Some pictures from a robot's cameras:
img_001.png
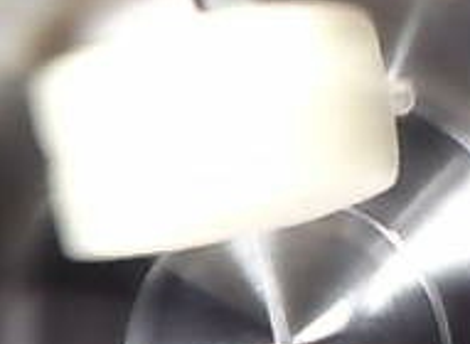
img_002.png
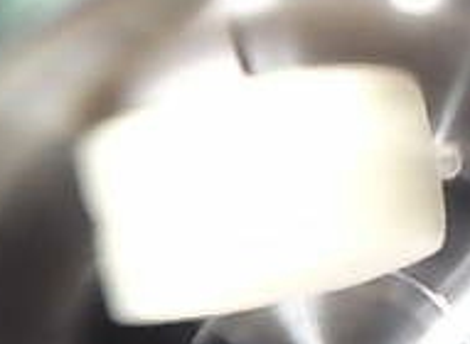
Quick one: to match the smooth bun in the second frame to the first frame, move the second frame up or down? up
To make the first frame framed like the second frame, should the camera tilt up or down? up
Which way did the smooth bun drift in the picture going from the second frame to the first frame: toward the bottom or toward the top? toward the top
